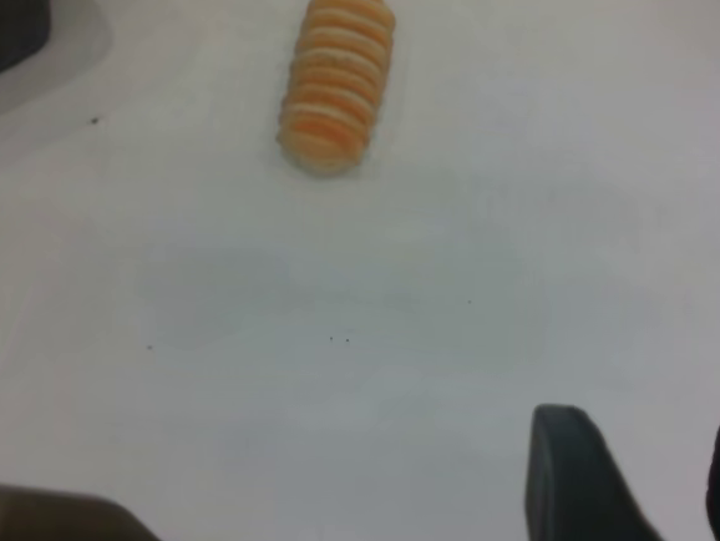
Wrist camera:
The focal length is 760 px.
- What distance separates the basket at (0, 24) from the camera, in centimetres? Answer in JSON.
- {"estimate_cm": 47.5}
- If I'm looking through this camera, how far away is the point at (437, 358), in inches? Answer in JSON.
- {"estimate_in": 17.5}
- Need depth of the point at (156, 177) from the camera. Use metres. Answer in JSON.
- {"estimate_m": 0.492}
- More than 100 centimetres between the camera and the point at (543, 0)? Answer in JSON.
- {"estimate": false}
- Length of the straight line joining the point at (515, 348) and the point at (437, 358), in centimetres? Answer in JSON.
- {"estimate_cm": 4.6}
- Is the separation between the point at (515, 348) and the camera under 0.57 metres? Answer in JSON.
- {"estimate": true}
